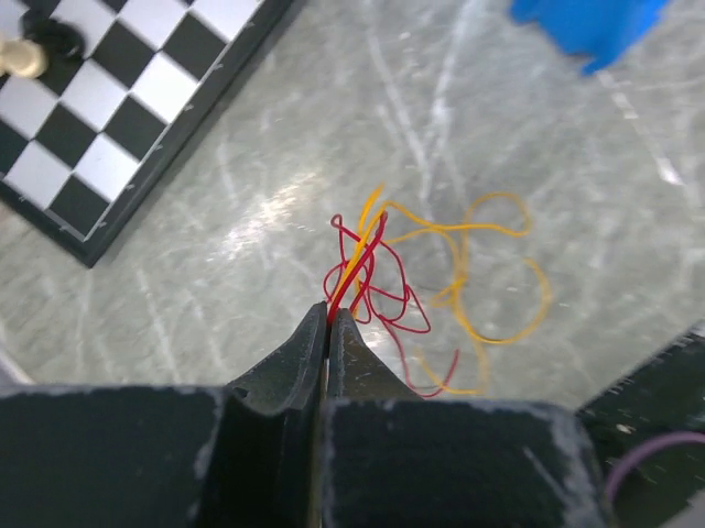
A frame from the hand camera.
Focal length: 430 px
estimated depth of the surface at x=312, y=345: 10.6 cm
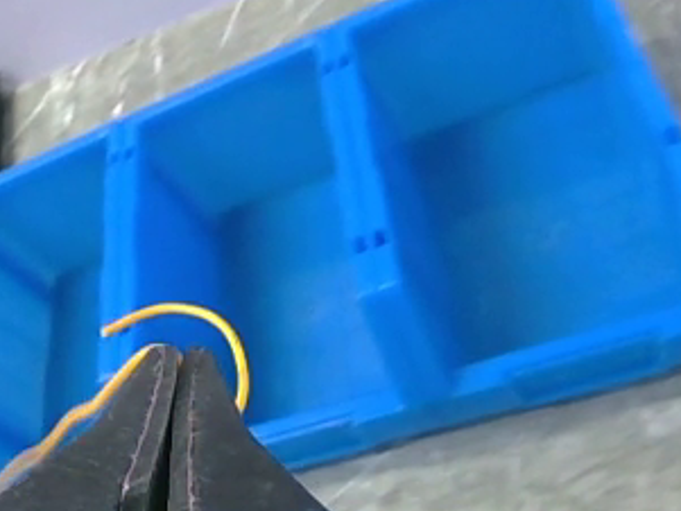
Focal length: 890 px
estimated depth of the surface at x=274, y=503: 8.4 cm
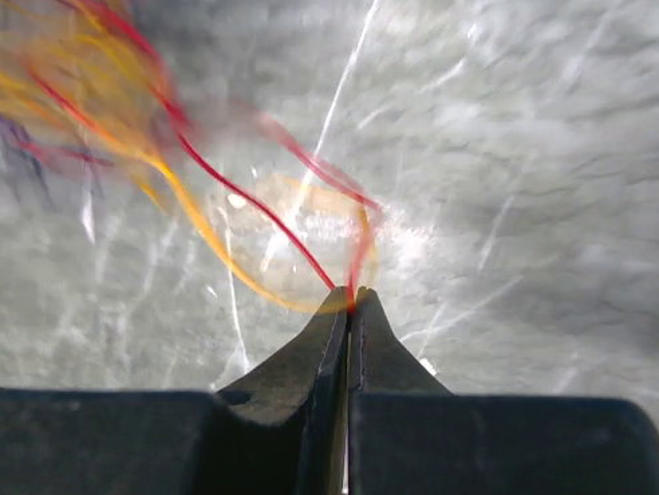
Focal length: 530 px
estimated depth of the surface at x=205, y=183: 23.5 cm
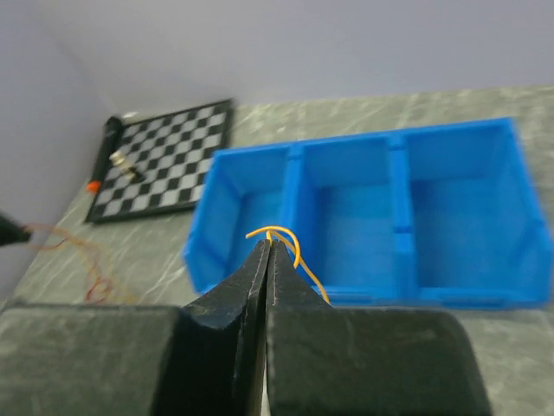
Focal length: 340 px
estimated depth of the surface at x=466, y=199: 52.9 cm
